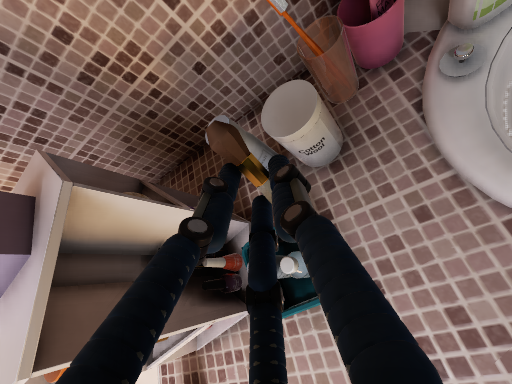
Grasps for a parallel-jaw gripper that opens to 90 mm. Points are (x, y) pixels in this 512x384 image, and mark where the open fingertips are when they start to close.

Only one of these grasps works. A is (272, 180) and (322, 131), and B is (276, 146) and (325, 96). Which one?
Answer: B

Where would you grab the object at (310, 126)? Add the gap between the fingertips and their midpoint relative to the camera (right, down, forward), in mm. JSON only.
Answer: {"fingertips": [[273, 142], [323, 95]], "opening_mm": 90, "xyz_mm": [57, -99, 318]}

